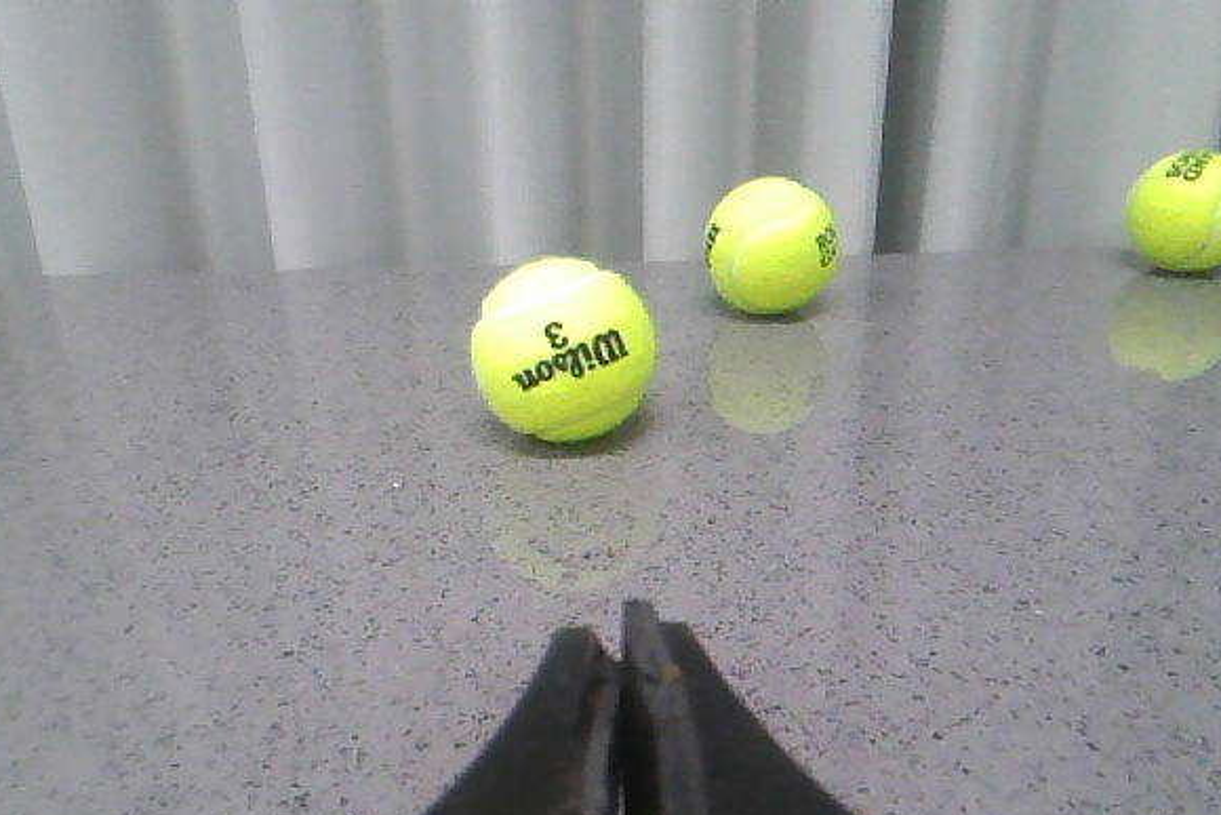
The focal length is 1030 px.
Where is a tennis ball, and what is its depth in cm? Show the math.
Pixel: (565, 335)
Endpoints: (564, 257), (564, 441)
Size in the image = 441 - 257 = 184 px
Physical size: about 6.5 cm
Distance from the camera = focal length * physical size / size in the image = 1030 * 6.5 / 184 = 36.4 cm
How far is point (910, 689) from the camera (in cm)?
24.7
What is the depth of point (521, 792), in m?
0.077
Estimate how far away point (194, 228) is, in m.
0.658
